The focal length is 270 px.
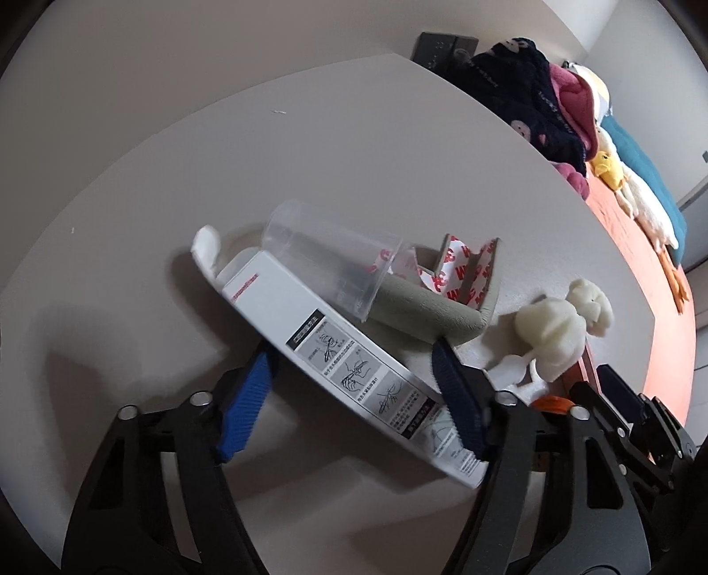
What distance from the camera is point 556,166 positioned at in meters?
0.277

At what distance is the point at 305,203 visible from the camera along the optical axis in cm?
15.2

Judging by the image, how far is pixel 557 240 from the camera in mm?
179

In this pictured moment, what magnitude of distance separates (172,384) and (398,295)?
11.6 centimetres

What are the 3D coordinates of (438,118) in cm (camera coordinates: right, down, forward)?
(7.6, -15.0, 20.9)

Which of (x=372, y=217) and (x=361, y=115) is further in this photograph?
(x=361, y=115)

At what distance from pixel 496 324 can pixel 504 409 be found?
88 millimetres

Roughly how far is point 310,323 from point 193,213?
10.6 cm

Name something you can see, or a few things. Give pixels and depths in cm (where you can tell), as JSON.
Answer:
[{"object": "clear plastic cup", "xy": [332, 261]}, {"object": "grey foam corner guard", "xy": [434, 314], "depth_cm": 10.8}, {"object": "long white printed box", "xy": [336, 349], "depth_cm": 9.7}]

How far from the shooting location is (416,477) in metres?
0.107

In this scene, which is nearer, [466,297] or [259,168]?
[466,297]

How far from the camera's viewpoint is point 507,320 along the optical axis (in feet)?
0.476

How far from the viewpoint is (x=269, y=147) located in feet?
0.546

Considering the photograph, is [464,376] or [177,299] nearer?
[464,376]

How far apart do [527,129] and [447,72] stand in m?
0.169

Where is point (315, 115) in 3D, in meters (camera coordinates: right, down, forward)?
(-0.031, -0.132, 0.186)

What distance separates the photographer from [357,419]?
0.373ft

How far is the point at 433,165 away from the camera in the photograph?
0.597 feet
